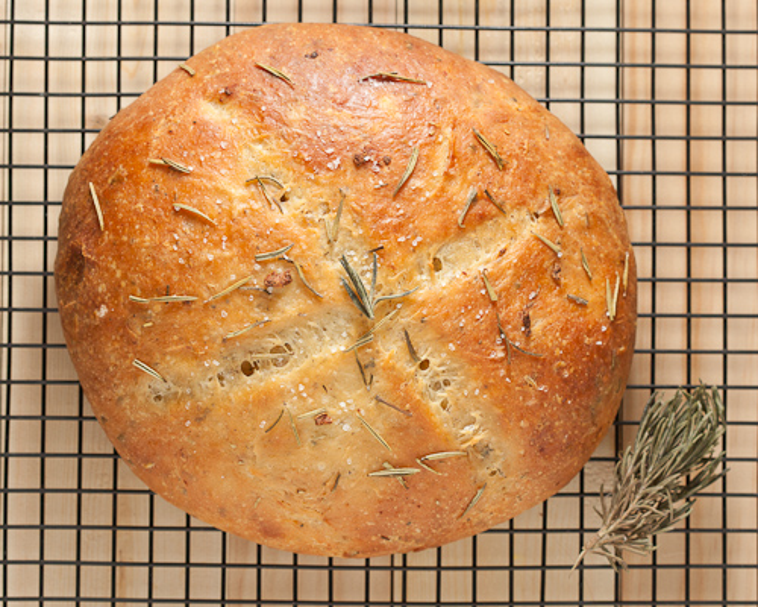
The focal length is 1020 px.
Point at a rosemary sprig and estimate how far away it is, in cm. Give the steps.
Pixel: (660, 474)
Edges: (575, 566), (714, 389)
Span in pixels = √((714 − 575)² + (566 − 389)²) = 225 px
Actual span ≈ 8.2 cm
Depth = focal length × actual span / span in pixels = 1020 × 8.2 / 225 = 37.2 cm
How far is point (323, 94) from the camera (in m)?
0.340
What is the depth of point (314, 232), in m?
0.334
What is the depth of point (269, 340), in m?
0.336
